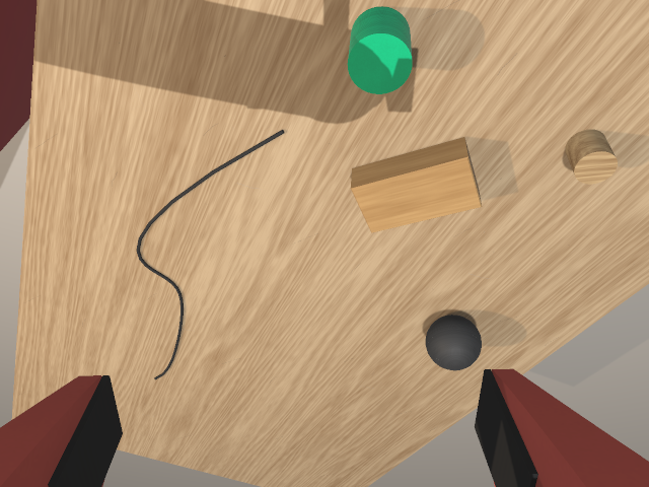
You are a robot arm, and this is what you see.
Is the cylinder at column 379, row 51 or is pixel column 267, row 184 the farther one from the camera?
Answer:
Pixel column 267, row 184, I'd say.
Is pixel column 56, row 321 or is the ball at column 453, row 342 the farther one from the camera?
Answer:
Pixel column 56, row 321, I'd say.
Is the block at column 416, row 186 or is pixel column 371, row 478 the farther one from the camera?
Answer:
Pixel column 371, row 478, I'd say.
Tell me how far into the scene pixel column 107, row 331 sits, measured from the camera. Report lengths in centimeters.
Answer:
It's roughly 65.1 cm from the lens.
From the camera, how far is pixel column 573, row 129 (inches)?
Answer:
It's roughly 16.2 in from the lens.
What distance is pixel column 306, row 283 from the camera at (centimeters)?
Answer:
Around 56.1 cm.
